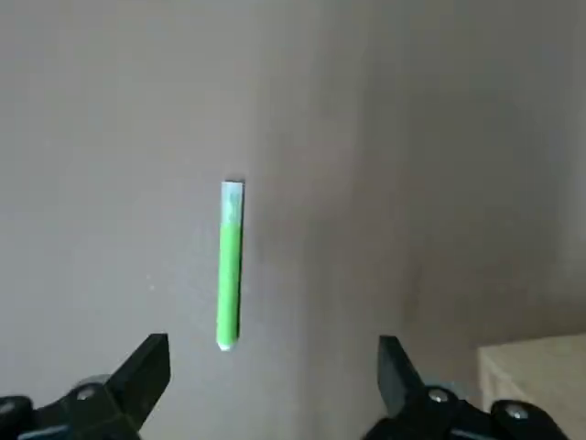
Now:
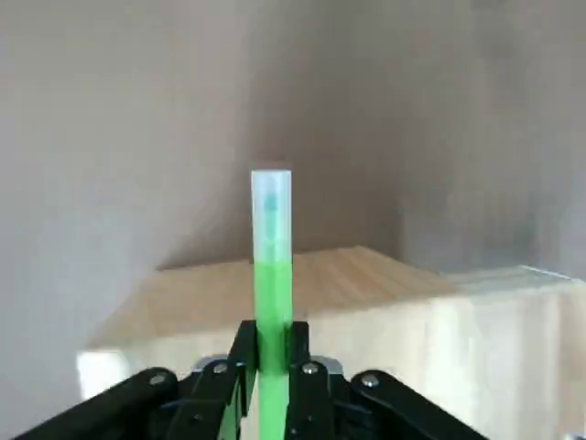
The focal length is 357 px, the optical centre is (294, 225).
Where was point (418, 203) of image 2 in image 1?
out of view
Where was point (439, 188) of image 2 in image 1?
out of view
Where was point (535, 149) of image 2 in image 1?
out of view
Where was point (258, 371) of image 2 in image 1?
moved
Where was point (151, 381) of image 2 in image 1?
on the gripper
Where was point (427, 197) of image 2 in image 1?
out of view
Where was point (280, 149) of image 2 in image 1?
out of view
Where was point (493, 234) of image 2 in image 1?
out of view
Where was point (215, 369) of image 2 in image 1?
on the gripper
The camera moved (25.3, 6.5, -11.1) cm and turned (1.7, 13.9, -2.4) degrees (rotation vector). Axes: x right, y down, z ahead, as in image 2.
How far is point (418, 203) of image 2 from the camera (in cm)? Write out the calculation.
Same point in image 1: out of view, so can't triangulate
Depth by eye ≈ 46.4 cm
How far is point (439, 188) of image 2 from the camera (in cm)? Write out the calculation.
Same point in image 1: out of view, so can't triangulate
Depth by eye ≈ 46.7 cm
